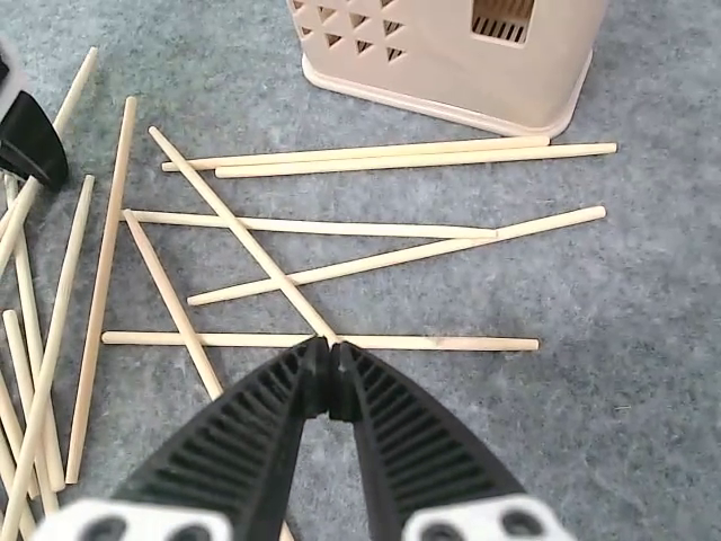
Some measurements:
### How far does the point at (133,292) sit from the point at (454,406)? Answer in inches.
6.3 inches

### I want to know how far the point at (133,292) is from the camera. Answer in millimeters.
245 millimeters

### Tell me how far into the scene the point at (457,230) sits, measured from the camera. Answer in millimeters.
234 millimeters

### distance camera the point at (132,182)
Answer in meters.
0.267 meters

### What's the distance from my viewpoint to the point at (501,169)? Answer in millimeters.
245 millimeters

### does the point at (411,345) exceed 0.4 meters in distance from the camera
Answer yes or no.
No

